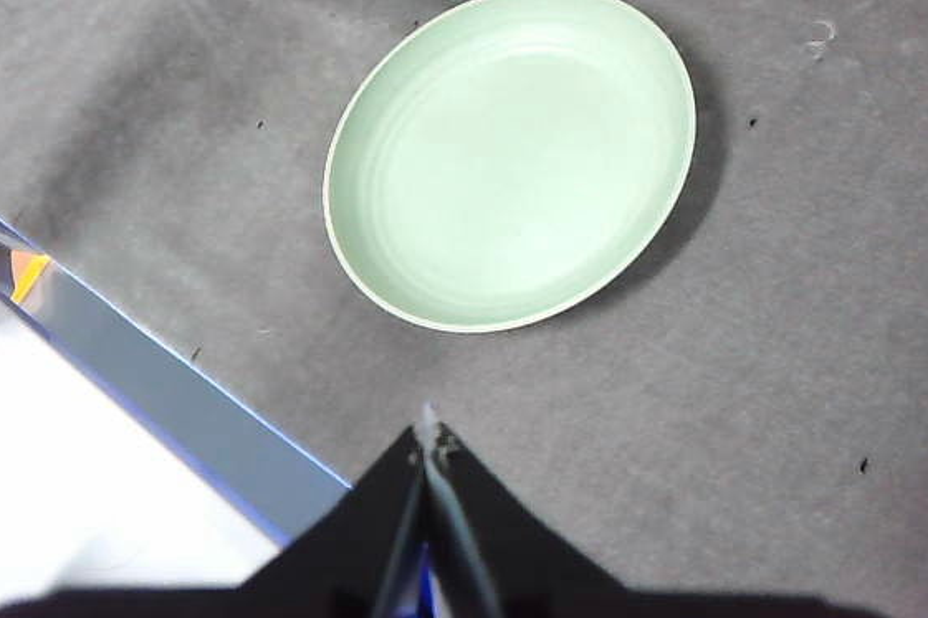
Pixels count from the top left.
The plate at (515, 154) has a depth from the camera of 40 cm.
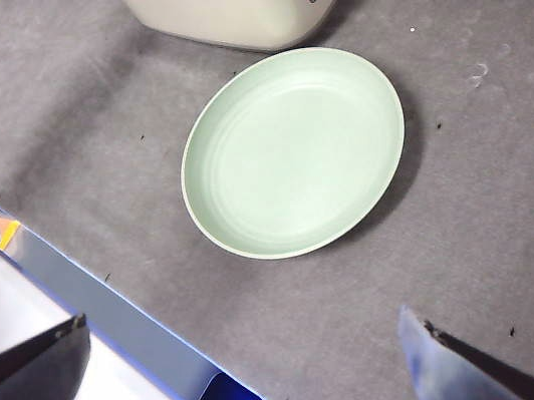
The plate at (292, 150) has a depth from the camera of 40 cm.
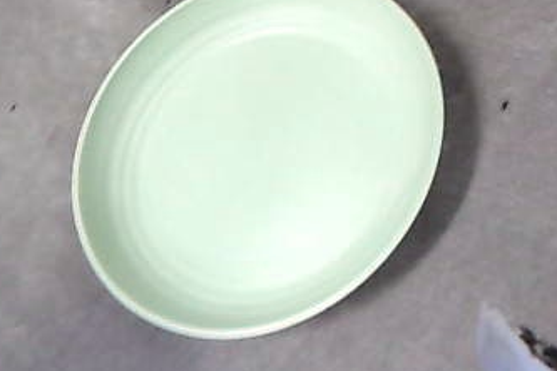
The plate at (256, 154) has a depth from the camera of 39 cm.
